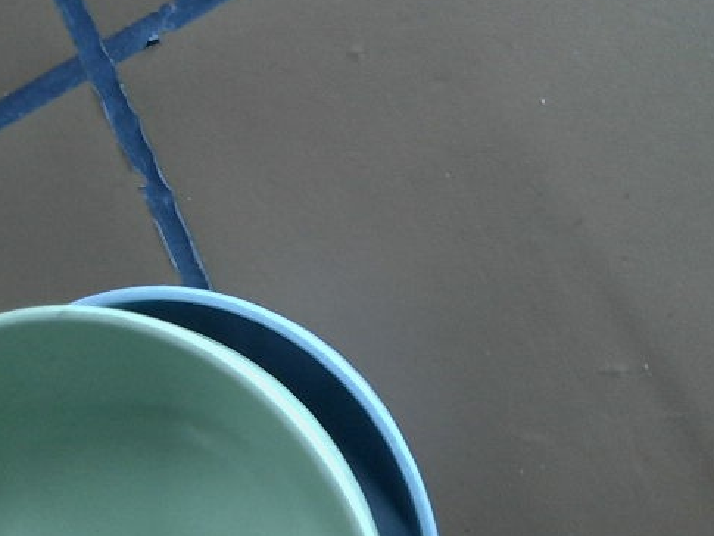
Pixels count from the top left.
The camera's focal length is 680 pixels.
what is distance of pixel [645, 59] to the camera
Use mm.
203mm
the depth at pixel [133, 130]? Use mm.
224mm
Give me the direct distance from pixel [77, 139] to pixel [433, 345]. Use mm.
138mm
Depth reading at pixel [77, 139]? Use mm.
227mm
